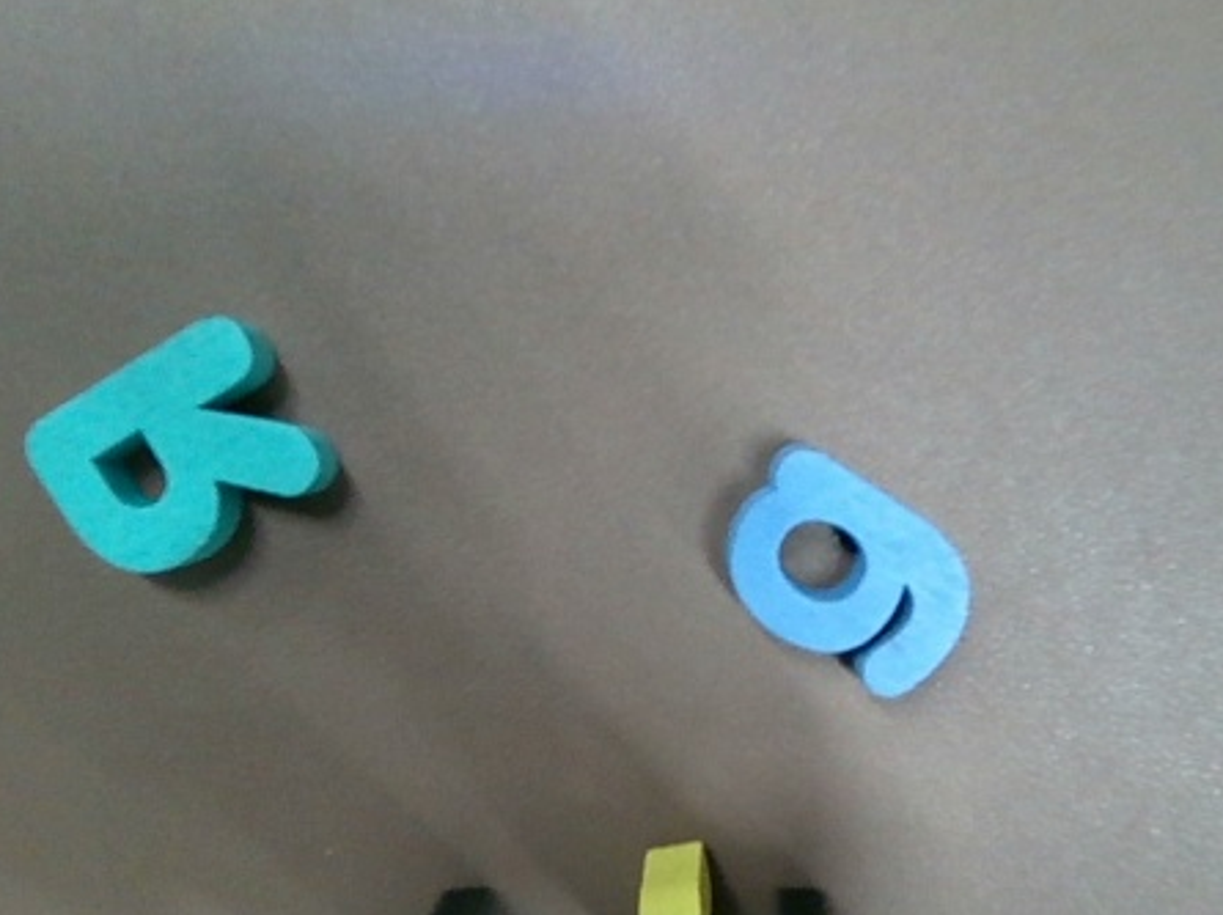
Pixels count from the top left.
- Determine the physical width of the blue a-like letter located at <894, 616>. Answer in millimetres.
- My estimate is 23 millimetres.
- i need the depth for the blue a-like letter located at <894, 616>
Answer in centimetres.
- The camera is 14.4 centimetres from the blue a-like letter located at <894, 616>.
